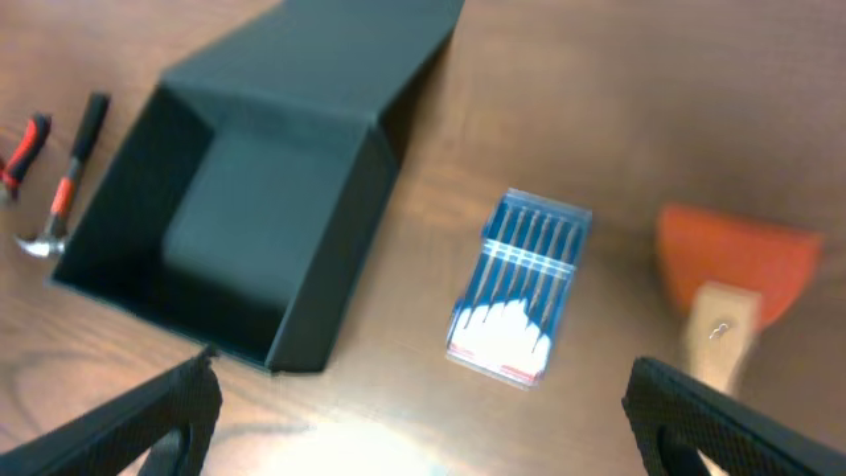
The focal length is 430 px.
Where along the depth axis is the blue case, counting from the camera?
322 mm
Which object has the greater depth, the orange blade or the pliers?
The pliers
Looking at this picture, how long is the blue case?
141 mm
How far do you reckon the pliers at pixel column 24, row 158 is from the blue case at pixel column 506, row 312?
517 mm
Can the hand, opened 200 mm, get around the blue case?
Yep
